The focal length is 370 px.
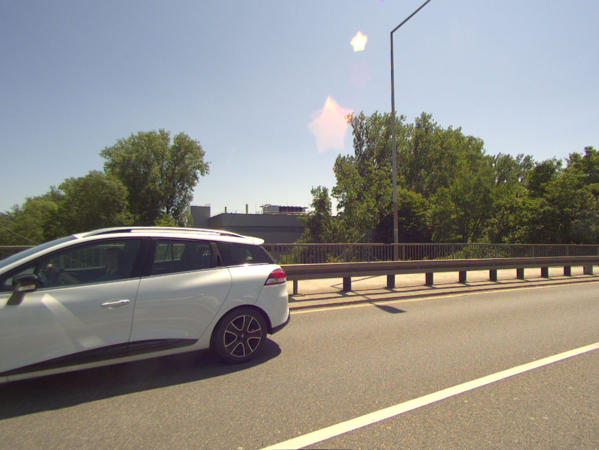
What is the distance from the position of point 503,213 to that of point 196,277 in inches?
1564

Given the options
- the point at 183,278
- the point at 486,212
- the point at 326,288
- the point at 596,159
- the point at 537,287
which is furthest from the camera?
the point at 486,212

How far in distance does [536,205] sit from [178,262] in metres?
31.0

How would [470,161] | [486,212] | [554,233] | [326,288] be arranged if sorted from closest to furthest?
[326,288], [554,233], [486,212], [470,161]

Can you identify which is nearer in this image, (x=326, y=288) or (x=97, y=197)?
(x=326, y=288)

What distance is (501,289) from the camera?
8.95 meters

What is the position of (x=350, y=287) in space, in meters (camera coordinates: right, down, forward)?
(1.21, 1.39, 8.47)

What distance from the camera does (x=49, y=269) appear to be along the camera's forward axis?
336 cm

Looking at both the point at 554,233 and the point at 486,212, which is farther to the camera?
the point at 486,212

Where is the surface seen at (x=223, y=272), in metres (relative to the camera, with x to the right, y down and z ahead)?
(-0.83, 0.50, 4.11)

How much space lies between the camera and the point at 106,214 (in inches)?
3027

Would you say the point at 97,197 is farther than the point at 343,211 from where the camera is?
Yes

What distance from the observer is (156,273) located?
4.11 metres

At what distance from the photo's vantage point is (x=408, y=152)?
61.0 meters

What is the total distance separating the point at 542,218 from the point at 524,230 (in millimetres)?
3129

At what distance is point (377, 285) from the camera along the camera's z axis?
29.2 ft

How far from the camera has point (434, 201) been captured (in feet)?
158

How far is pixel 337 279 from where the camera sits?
10052mm

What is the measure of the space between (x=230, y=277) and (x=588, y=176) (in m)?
34.5

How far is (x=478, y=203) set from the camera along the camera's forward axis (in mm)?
43874

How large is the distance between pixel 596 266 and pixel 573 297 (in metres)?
8.94

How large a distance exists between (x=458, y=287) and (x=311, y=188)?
37.0 m

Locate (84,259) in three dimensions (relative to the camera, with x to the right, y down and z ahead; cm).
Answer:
(-201, 31, 356)
